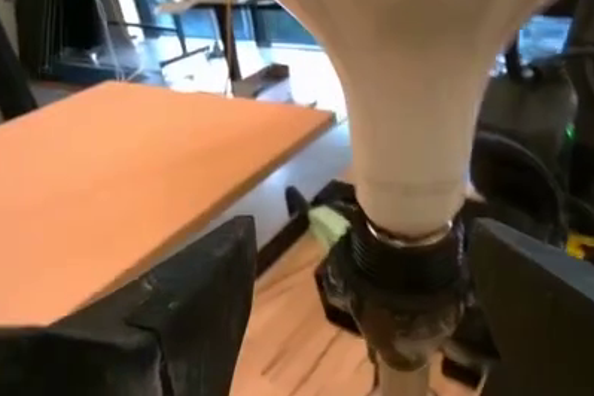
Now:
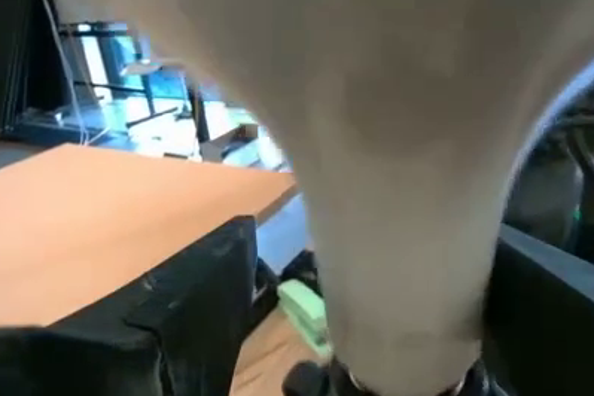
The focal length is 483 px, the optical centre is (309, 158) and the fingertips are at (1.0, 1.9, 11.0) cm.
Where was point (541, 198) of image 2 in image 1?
[534, 120]
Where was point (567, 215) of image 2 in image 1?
[559, 132]
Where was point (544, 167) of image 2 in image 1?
[540, 92]
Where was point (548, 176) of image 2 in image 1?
[545, 100]
